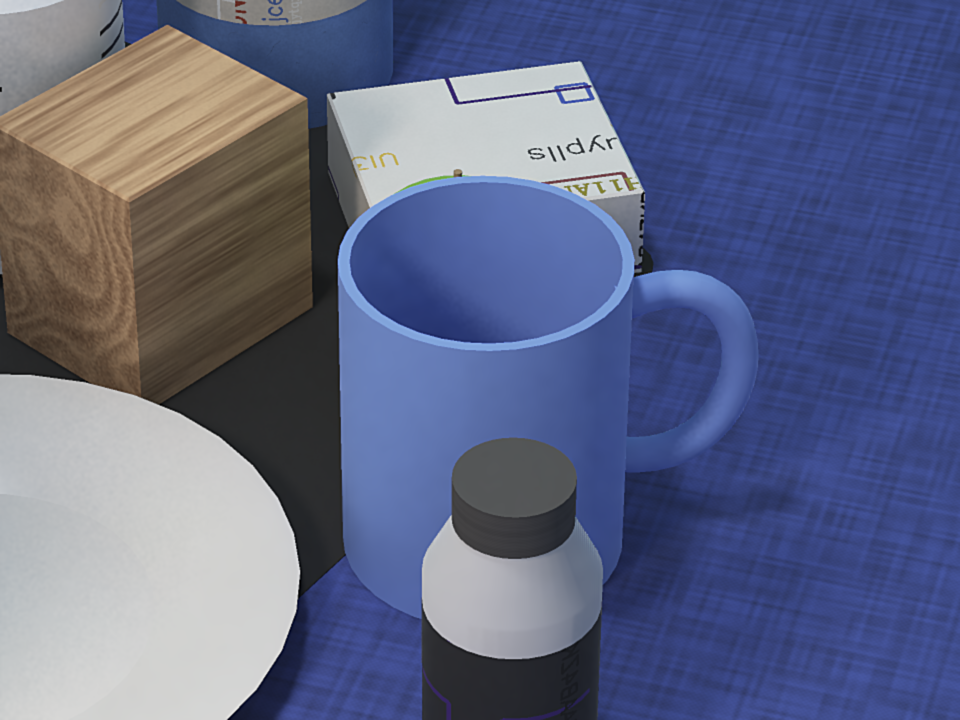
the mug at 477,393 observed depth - 0.913 m
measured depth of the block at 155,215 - 0.997 m
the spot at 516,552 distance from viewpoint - 0.858 m
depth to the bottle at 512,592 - 0.862 m
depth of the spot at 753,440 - 1.027 m
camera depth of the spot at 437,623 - 0.876 m
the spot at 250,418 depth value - 1.032 m
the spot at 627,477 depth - 1.013 m
